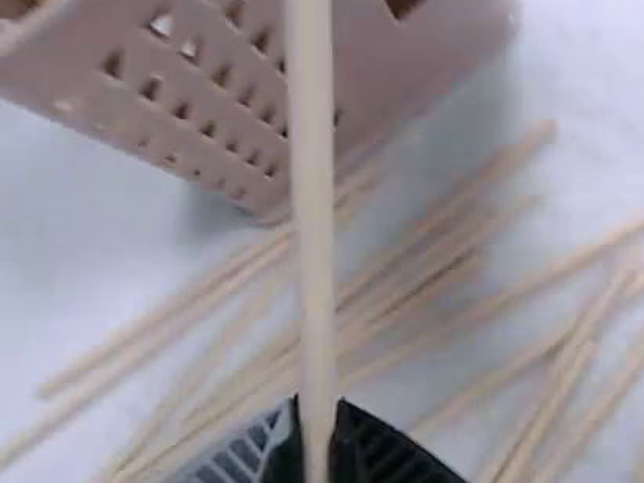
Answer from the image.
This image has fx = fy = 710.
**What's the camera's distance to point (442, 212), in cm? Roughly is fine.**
27

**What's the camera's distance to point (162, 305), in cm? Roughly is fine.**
31

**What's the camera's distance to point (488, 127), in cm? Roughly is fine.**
27

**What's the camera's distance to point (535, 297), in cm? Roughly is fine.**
26

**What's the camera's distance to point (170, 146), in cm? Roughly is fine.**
22

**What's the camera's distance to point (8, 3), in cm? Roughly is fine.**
23

